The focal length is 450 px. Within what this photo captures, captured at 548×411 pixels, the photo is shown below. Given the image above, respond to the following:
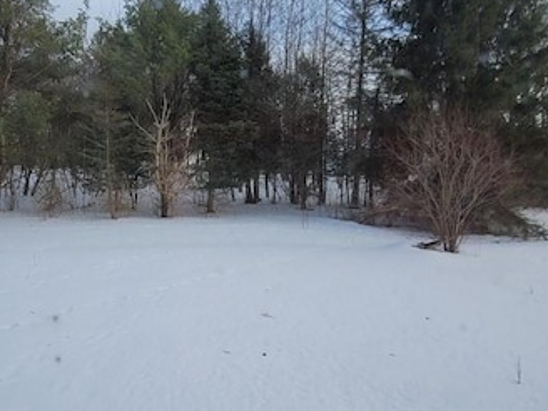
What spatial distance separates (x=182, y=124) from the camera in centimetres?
1676

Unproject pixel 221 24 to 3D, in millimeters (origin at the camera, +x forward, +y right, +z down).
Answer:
(18362, -2235, -7174)

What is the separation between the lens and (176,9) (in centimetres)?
1703

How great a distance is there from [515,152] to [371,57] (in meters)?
5.52

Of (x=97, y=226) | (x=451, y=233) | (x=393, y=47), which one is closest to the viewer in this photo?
(x=451, y=233)

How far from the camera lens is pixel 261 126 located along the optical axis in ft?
63.4

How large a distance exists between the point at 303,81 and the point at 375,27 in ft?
10.9

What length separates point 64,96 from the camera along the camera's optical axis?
1593 cm

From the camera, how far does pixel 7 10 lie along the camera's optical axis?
1397 centimetres

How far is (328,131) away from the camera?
65.4ft

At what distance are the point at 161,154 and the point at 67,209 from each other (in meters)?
4.71

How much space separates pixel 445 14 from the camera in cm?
1477

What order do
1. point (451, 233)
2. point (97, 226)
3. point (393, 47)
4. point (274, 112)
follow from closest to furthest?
1. point (451, 233)
2. point (97, 226)
3. point (393, 47)
4. point (274, 112)

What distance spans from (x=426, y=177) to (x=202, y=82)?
1050 centimetres

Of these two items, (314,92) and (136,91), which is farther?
(314,92)

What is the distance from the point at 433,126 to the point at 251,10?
13564 mm

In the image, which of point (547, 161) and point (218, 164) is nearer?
point (547, 161)

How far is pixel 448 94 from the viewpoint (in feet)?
48.3

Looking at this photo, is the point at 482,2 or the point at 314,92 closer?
the point at 482,2

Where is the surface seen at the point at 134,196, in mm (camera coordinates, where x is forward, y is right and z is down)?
(17236, -5586, -353)

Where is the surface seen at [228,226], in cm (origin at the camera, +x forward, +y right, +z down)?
(1372, -148, 66)

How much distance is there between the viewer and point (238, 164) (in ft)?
62.0

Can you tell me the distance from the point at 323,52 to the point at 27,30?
1231cm
